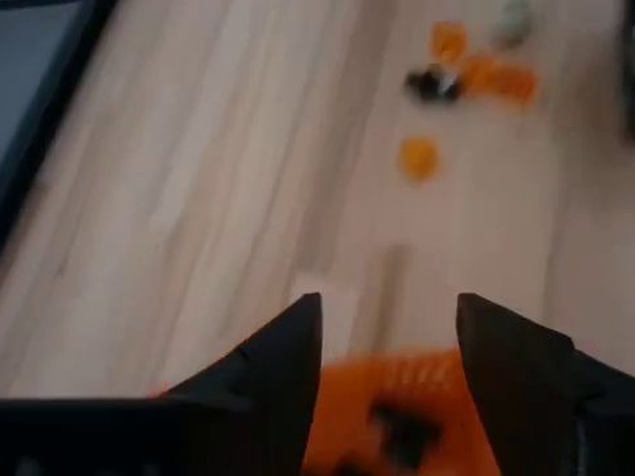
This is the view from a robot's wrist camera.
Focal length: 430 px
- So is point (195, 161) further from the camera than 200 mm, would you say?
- yes
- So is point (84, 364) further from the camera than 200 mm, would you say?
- yes
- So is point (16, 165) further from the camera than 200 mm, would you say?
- yes
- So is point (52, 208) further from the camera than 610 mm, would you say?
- no
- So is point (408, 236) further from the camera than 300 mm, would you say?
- no
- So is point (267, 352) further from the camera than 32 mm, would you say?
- yes
